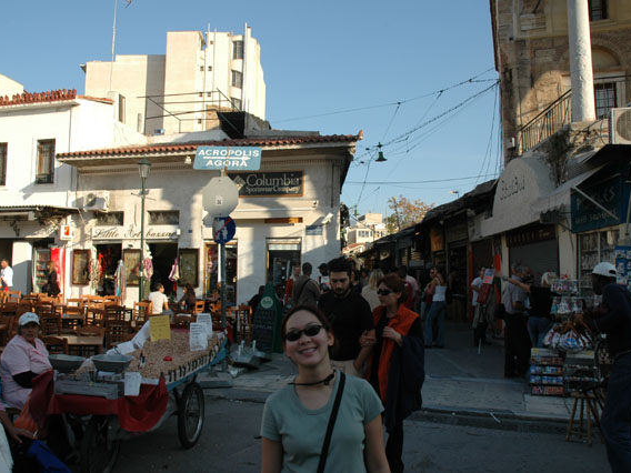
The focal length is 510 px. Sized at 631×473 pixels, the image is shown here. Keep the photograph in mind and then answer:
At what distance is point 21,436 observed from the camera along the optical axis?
3.46 metres

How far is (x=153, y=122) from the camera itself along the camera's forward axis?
38.6 meters

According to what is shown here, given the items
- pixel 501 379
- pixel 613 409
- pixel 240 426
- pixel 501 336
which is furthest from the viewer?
pixel 501 336

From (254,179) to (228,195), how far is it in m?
7.42

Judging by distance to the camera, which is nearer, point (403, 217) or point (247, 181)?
point (247, 181)

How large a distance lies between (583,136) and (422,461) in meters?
7.98

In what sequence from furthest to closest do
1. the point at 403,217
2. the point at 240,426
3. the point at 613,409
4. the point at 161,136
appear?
the point at 403,217 → the point at 161,136 → the point at 240,426 → the point at 613,409

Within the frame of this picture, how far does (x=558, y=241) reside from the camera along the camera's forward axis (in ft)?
34.0

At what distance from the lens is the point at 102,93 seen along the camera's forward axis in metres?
38.0

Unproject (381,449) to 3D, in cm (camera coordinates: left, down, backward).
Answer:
(-26, 85, -202)

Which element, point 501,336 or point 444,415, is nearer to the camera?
point 444,415

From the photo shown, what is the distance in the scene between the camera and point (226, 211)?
8706 mm

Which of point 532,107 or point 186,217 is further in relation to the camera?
point 186,217

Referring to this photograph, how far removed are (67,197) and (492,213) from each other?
45.0 feet

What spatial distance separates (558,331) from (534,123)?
7761mm

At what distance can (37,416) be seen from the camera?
383 centimetres

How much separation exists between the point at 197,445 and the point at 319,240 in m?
10.5

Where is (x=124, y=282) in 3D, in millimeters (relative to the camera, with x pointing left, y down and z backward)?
(6049, 1464, -16169)

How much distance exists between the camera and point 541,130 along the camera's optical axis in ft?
41.0

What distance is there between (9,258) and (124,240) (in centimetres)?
617

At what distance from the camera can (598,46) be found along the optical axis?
12.7 metres

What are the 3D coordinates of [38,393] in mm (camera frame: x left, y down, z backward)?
(2097, 1189, -3854)

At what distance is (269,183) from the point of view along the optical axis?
52.3 feet
